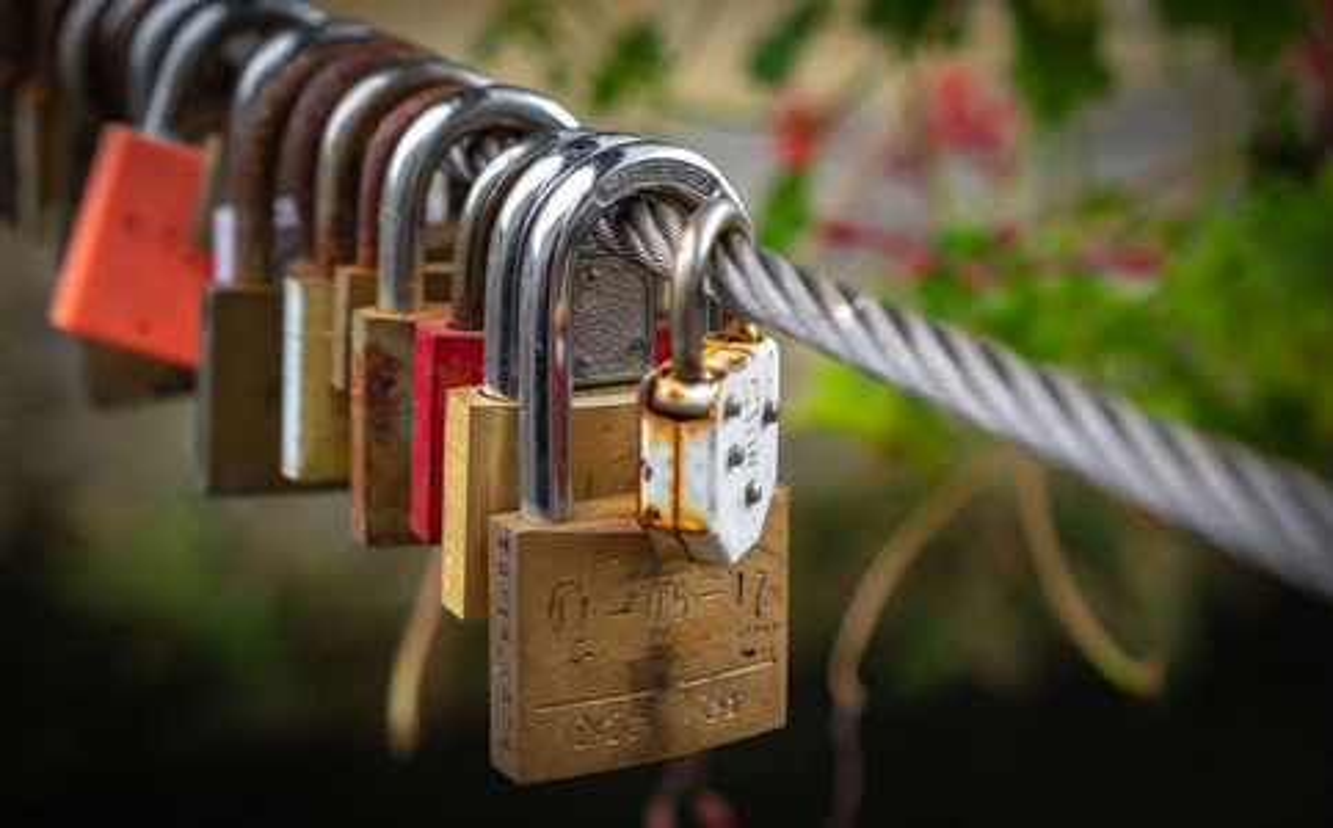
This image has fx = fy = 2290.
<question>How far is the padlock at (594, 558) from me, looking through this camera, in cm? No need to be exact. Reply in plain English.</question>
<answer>The camera sees the padlock at (594, 558) at a depth of 30 centimetres.</answer>
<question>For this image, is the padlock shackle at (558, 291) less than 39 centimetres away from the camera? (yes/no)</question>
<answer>yes</answer>
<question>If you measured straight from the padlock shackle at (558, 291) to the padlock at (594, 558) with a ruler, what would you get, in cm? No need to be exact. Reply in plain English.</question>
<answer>A straight line from the padlock shackle at (558, 291) to the padlock at (594, 558) would be 4 centimetres long.</answer>
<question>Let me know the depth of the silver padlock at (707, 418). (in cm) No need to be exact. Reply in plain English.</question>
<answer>The distance from the camera to the silver padlock at (707, 418) comes out to 28 centimetres.</answer>
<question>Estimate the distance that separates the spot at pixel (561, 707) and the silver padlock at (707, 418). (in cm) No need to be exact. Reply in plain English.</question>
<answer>The straight-line distance between the spot at pixel (561, 707) and the silver padlock at (707, 418) is 5 centimetres.</answer>
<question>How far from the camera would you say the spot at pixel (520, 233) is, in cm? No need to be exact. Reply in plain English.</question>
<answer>Judging by eye, the spot at pixel (520, 233) is 30 centimetres from the camera.</answer>
